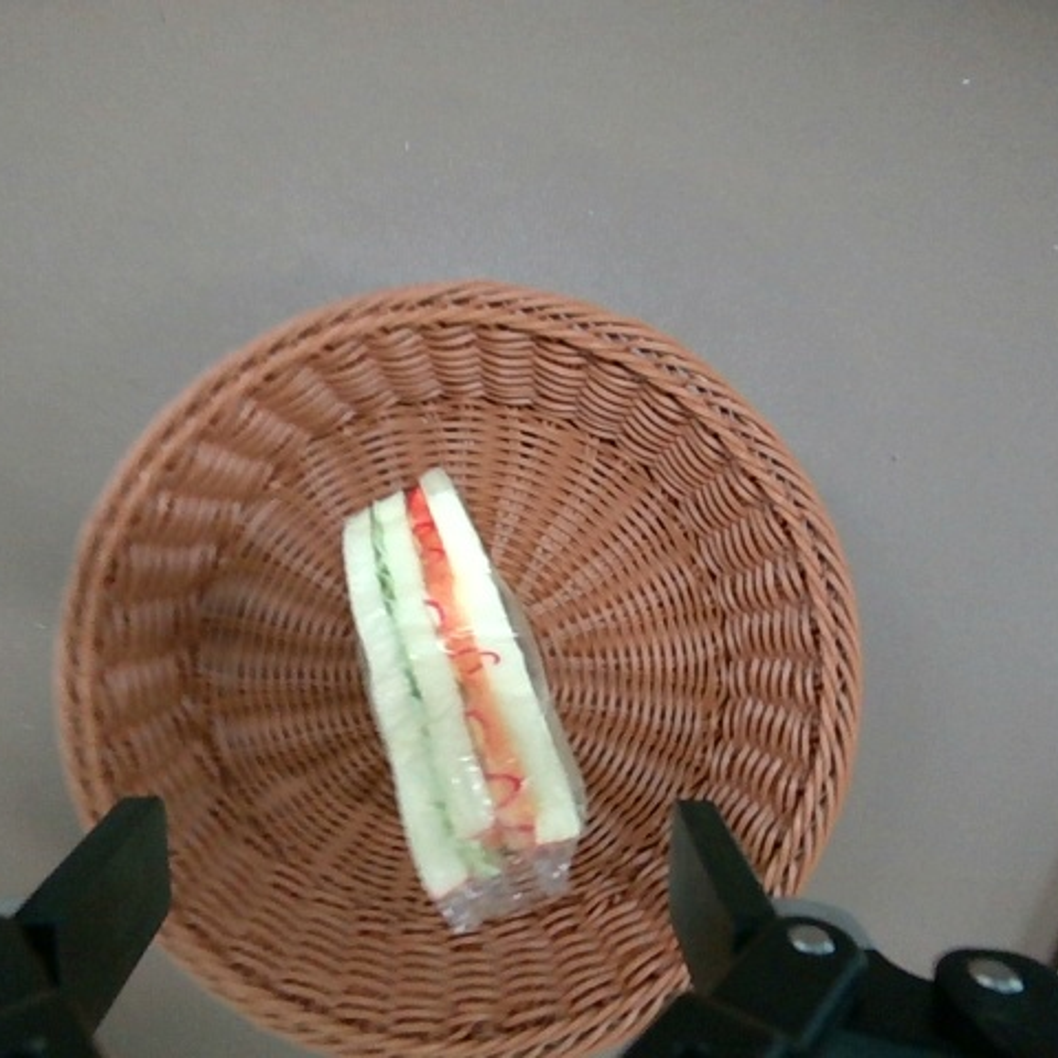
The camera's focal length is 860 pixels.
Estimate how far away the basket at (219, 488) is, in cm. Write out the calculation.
Physical size ≈ 29.1 cm
Edges: (56, 670), (860, 670)
Size in pixels = 860 - 56 = 804 px
Depth = focal length · physical size / size in pixels = 860 · 29.1 / 804 = 31.1 cm
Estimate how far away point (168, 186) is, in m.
0.348
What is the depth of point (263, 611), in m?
0.347
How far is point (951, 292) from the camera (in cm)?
36.0
